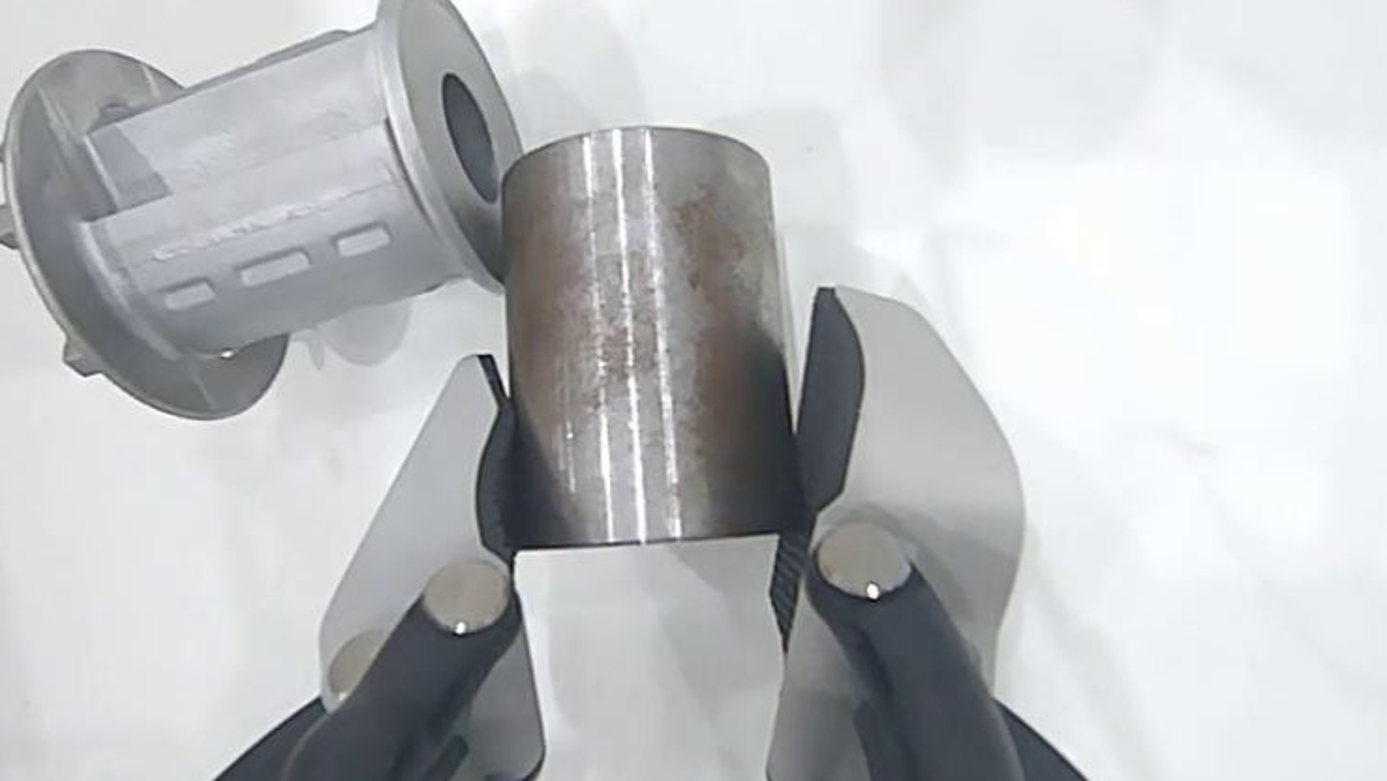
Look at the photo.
Taking depth into account, what's the distance between the metal fitting at 246,214 and the metal tube at 640,312?
[A] 11 inches
[B] 2 inches
[C] 5 inches
[D] 1 inch
Answer: [B]
Is the metal tube at 640,312 small enough across to fit a 0.57 inches opening?
[A] Yes
[B] No
Answer: [B]
what is distance of the metal fitting at 246,214 to the camera
[A] 5 inches
[B] 3 inches
Answer: [A]
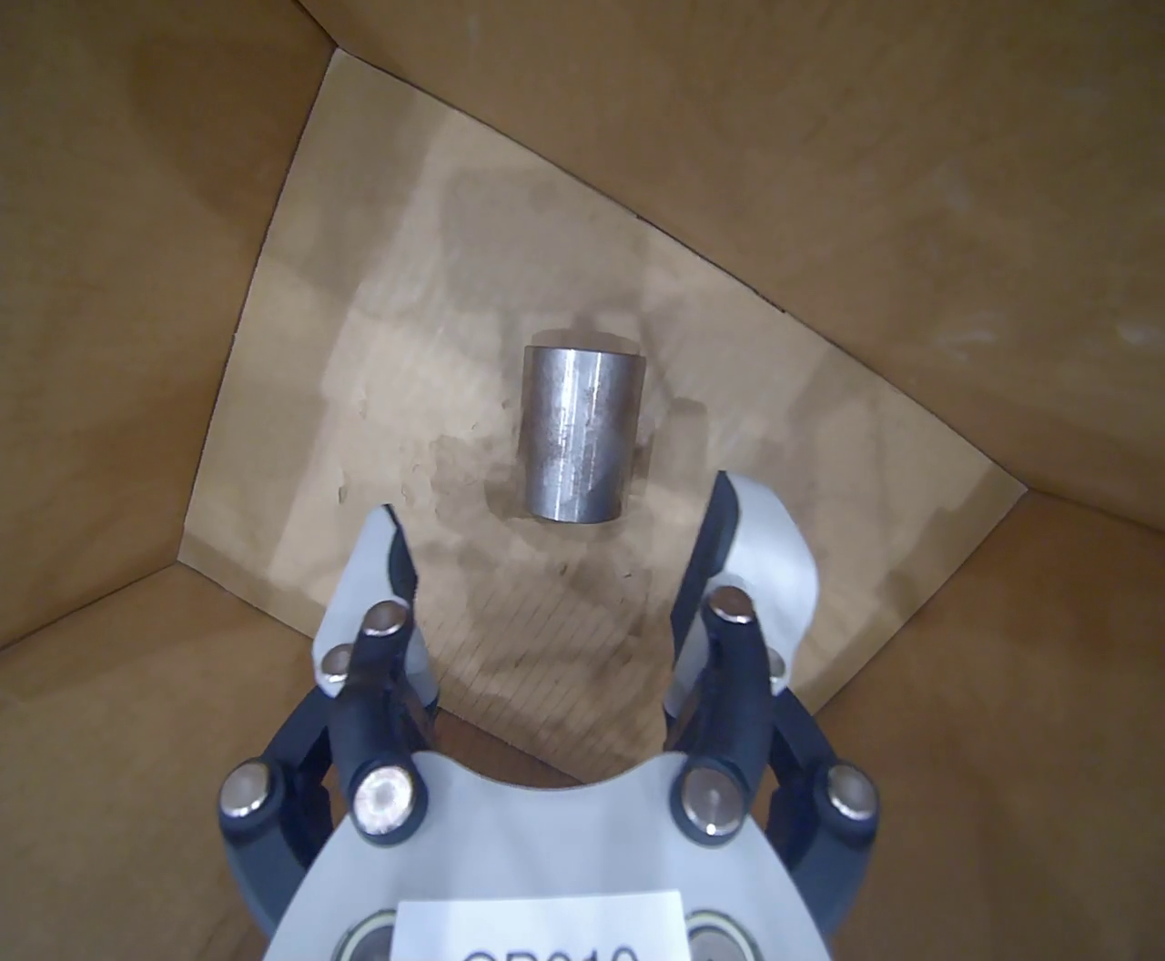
Is the smooth dull metal cylinder at 582,422 small enough across to fit a 2 inches opening?
[A] No
[B] Yes
Answer: [B]
what is distance of the smooth dull metal cylinder at 582,422 to the camera
[A] 3 inches
[B] 5 inches
Answer: [B]
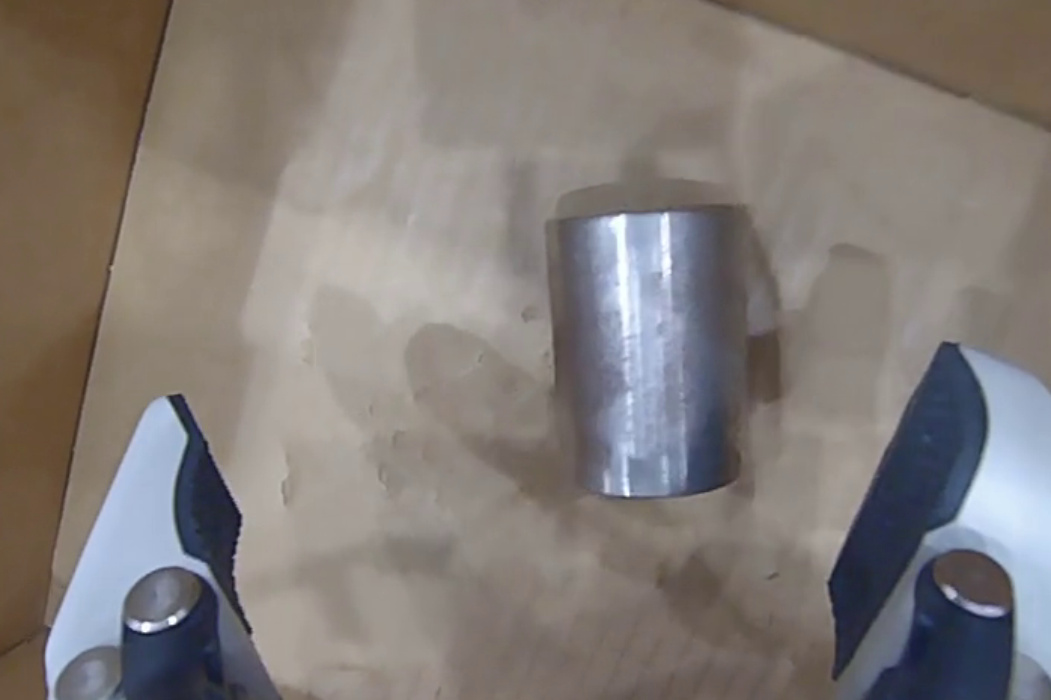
Is the short grey metal cylinder at 649,350 small enough across to fit a 2 inches opening?
[A] No
[B] Yes
Answer: [B]
what is distance of the short grey metal cylinder at 649,350 to the camera
[A] 13 inches
[B] 20 inches
[C] 8 inches
[D] 5 inches
Answer: [D]
